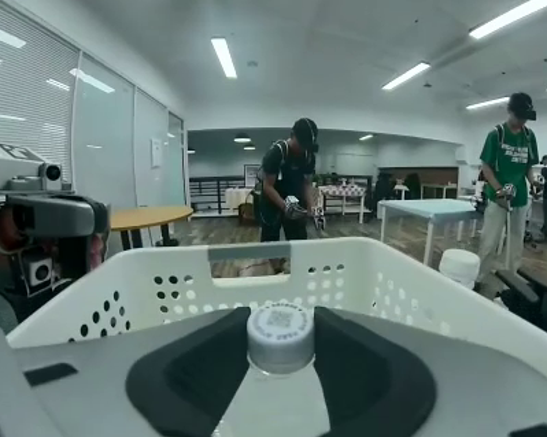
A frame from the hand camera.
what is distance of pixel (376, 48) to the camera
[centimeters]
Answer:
307.2
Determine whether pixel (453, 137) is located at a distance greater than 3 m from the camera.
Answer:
yes
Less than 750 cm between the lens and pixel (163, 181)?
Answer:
yes
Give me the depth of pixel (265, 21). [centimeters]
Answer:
263.8
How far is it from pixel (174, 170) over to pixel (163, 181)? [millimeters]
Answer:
597
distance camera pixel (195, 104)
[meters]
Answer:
4.446
